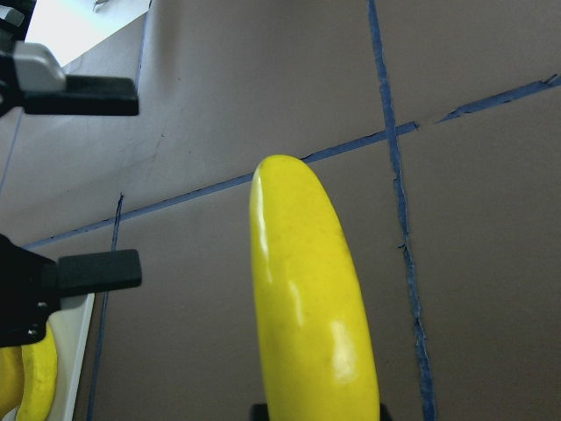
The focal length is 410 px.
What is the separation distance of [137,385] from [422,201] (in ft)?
1.209

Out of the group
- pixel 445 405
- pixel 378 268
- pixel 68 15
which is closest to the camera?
pixel 445 405

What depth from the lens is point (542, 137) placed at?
0.314 meters

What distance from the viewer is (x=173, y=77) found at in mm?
617

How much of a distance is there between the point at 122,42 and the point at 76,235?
1.210 feet

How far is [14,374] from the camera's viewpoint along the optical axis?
1.755ft

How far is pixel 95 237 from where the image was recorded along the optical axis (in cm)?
59.4

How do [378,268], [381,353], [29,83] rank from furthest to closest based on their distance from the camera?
1. [378,268]
2. [381,353]
3. [29,83]

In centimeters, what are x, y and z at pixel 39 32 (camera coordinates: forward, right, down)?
(128.5, -77.0, -56.4)

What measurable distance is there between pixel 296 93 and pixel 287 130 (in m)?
0.047

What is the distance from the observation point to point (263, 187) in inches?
6.15

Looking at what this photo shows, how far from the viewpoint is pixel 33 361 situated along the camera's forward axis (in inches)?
20.51

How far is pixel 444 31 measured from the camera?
1.280ft

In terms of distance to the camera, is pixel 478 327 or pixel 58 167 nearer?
pixel 478 327

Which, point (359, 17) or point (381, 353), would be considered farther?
point (359, 17)

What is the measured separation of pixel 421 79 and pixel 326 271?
319 mm

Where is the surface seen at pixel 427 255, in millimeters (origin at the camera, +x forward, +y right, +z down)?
(333, 120, 38)

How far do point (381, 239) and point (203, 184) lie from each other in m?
0.243

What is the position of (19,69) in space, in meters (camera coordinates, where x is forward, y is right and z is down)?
(0.161, -0.105, -0.056)

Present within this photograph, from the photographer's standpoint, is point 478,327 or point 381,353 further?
point 381,353

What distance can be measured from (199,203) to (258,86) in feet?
0.539

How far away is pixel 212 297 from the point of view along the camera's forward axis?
0.441 meters

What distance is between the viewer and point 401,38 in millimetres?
415
